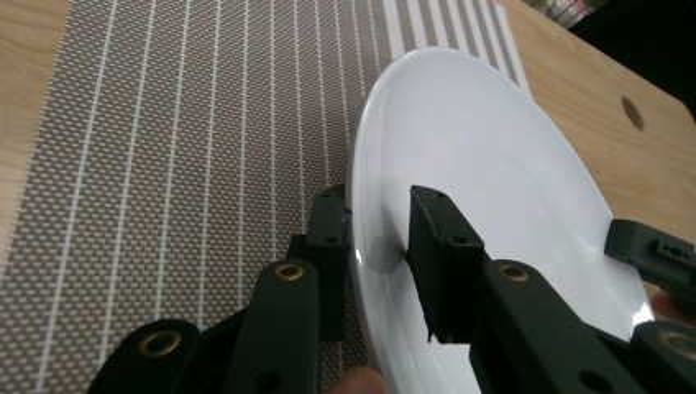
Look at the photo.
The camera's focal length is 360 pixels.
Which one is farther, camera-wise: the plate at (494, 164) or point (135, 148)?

plate at (494, 164)

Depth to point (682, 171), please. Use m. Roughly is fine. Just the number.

0.44

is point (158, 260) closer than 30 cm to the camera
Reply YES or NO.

YES.

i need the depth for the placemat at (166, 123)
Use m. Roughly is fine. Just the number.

0.13

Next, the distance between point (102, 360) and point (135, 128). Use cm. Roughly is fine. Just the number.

8

